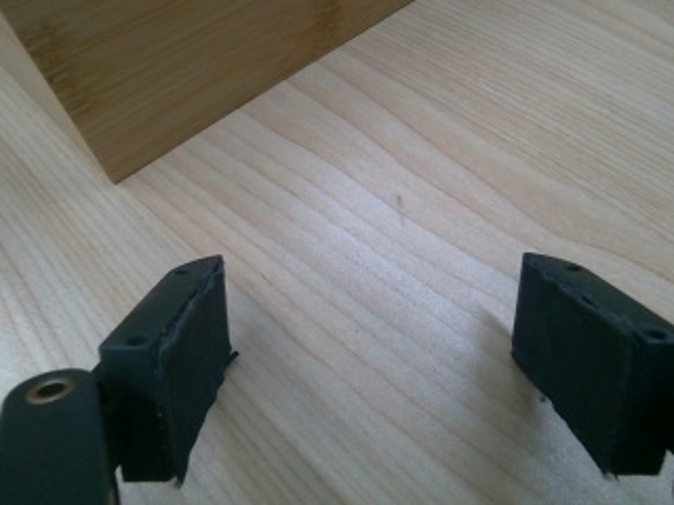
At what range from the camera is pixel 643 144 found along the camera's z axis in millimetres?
137

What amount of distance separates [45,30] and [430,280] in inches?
3.91

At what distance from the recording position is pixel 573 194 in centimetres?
12.7

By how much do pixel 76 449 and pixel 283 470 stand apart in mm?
54

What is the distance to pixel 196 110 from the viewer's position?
13.2cm

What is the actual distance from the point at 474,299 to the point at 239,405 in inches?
2.35

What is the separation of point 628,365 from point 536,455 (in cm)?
4.0

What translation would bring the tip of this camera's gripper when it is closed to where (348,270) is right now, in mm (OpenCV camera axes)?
(-5, -2, 2)

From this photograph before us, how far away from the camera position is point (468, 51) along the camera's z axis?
6.23 inches

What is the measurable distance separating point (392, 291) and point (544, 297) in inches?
1.50

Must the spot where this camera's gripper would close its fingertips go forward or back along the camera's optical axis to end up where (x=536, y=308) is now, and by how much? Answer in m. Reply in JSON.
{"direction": "back", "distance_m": 0.028}

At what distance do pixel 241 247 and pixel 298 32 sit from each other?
73 mm

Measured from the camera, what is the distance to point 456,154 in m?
0.13

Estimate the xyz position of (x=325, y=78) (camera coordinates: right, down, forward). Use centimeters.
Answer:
(-0.4, -5.7, 15.1)

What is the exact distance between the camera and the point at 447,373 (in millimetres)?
101

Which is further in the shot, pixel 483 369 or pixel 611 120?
pixel 611 120

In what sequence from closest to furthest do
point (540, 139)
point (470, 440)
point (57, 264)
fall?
point (470, 440) < point (57, 264) < point (540, 139)

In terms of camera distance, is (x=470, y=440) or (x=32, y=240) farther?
(x=32, y=240)

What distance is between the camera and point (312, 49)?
0.494 ft

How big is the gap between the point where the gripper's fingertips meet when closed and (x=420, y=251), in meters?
0.02

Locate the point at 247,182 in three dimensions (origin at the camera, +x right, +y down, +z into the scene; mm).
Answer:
(-25, -20, 128)

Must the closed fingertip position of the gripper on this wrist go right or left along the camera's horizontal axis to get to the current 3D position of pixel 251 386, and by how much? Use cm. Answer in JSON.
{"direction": "left", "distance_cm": 2.7}

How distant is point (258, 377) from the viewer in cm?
10.1

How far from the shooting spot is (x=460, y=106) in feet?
0.47

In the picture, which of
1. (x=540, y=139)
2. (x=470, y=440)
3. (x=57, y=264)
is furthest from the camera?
(x=540, y=139)

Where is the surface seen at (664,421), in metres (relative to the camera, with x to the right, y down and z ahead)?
(0.045, 0.023, 0.063)

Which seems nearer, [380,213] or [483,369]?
[483,369]
